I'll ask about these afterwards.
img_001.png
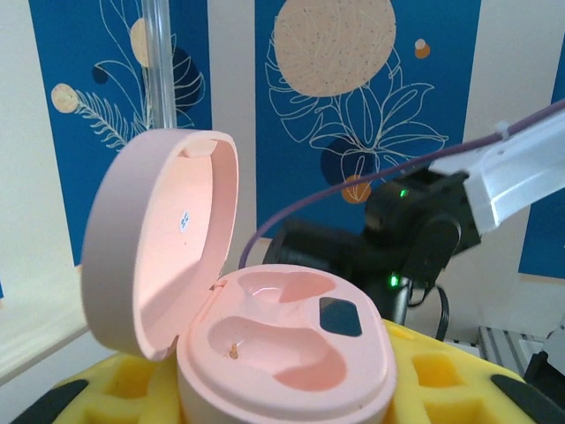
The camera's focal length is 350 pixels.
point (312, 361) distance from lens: 6.3 centimetres
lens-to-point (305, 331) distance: 6.7 centimetres
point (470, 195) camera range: 25.4 centimetres
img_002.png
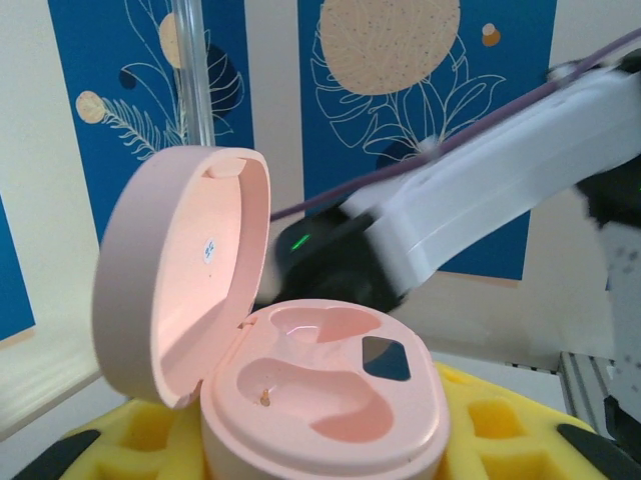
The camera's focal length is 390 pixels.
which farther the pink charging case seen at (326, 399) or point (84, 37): point (84, 37)
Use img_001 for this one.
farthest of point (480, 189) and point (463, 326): point (463, 326)
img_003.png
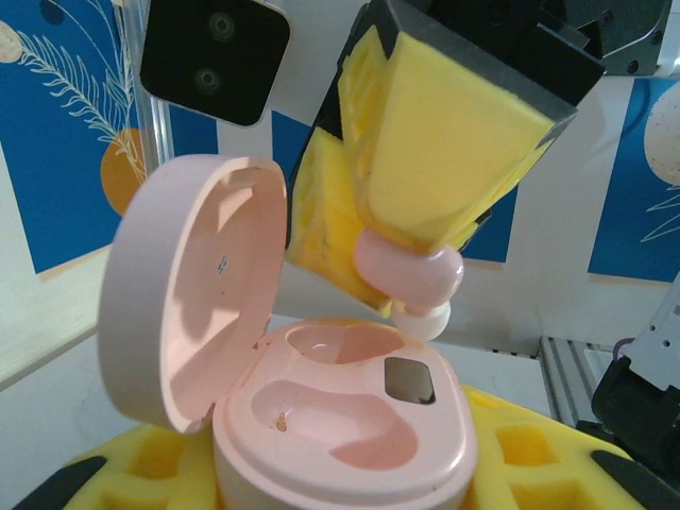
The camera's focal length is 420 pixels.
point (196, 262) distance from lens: 6.4 centimetres
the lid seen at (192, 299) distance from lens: 6.6 centimetres
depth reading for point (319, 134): 12.6 centimetres
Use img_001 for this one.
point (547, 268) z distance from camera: 62.6 centimetres
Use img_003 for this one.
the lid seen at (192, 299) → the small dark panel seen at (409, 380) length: 3.9 centimetres
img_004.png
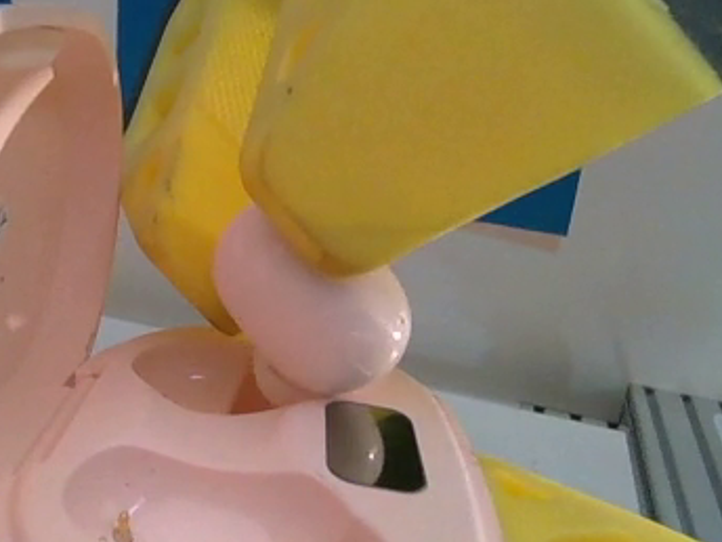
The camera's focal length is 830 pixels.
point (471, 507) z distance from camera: 7.7 centimetres
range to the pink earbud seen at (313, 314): 7.3 centimetres
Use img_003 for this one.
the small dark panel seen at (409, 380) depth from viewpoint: 7.2 centimetres
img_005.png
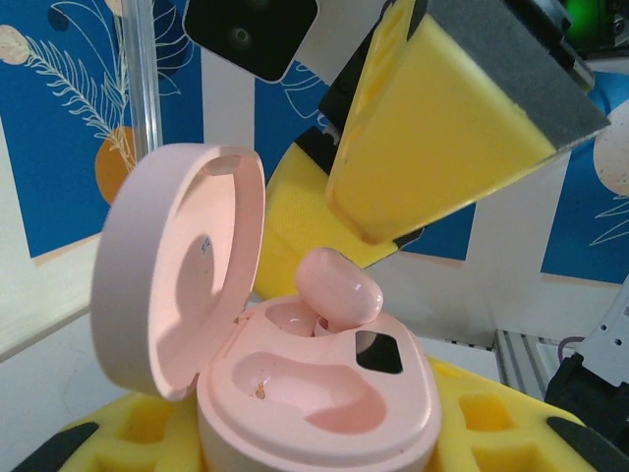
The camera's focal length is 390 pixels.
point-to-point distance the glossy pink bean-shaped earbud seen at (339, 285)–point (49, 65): 70.6 centimetres
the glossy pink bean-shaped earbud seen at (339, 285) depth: 9.0 centimetres
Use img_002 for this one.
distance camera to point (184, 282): 7.2 centimetres
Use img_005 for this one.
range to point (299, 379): 7.1 centimetres
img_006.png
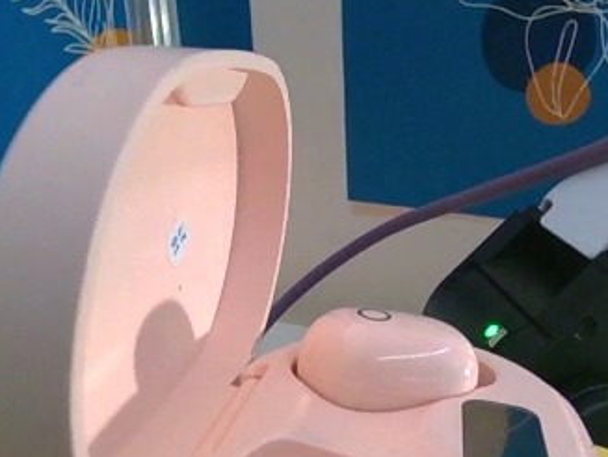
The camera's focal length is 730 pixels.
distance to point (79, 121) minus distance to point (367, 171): -74.2 centimetres
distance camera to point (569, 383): 20.1 centimetres
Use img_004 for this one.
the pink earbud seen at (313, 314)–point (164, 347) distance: 2.8 centimetres
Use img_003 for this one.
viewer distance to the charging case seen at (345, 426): 6.1 centimetres
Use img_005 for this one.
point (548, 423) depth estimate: 6.6 centimetres
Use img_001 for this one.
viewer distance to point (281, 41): 70.9 centimetres
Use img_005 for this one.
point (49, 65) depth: 59.1 centimetres
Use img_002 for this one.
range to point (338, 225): 21.9 centimetres
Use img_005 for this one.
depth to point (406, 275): 73.6 centimetres
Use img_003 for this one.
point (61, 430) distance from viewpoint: 49.3 centimetres
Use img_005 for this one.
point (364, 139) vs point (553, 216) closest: point (364, 139)
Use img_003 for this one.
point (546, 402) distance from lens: 55.7 centimetres
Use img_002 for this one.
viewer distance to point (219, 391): 6.2 centimetres
